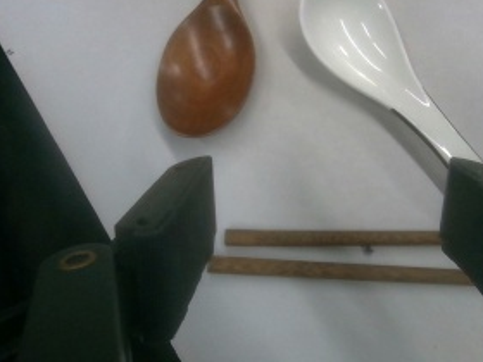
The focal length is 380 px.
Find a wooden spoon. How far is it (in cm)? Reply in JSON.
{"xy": [207, 62], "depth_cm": 15.7}
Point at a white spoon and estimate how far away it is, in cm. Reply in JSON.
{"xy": [347, 21], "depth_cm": 17.0}
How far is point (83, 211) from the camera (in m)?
0.202
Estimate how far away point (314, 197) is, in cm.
16.5
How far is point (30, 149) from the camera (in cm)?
19.8
